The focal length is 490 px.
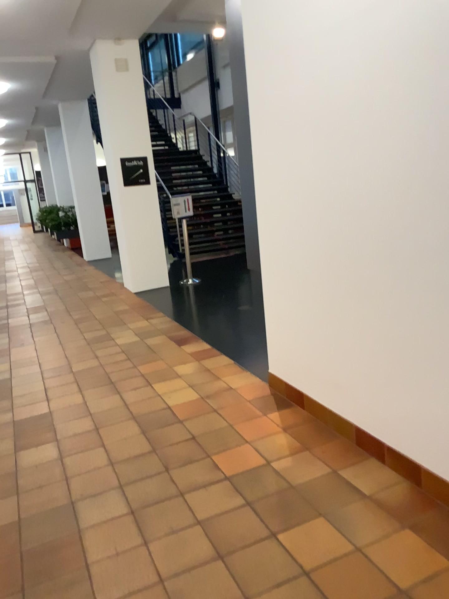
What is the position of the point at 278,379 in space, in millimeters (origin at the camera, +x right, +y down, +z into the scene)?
(390, 613, 3508)

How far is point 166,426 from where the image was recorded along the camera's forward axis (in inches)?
127

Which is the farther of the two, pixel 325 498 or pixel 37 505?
pixel 37 505

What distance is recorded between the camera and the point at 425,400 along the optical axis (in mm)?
2205

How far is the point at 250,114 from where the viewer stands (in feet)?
10.4

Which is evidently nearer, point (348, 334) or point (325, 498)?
point (325, 498)

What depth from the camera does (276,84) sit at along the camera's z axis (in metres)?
2.86

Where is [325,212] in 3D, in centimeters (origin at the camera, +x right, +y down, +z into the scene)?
(55, -43, 265)

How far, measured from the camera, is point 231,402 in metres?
3.47

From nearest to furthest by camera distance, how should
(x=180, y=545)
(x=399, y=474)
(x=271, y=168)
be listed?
(x=180, y=545)
(x=399, y=474)
(x=271, y=168)

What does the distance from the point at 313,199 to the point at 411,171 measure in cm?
75

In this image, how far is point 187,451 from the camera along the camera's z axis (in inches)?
113

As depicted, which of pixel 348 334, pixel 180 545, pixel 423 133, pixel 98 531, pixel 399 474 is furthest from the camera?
pixel 348 334

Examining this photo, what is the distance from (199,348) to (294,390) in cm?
152

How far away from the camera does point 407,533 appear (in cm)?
205

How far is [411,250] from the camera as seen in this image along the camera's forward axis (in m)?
2.12

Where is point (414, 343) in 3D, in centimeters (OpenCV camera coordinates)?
(86, 23, 221)

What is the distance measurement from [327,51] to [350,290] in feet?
3.88

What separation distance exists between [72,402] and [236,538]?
2033 millimetres

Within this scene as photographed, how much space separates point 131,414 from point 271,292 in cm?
130

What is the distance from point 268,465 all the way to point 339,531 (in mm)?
605

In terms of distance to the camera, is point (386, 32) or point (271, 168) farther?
point (271, 168)

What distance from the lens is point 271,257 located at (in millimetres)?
3287
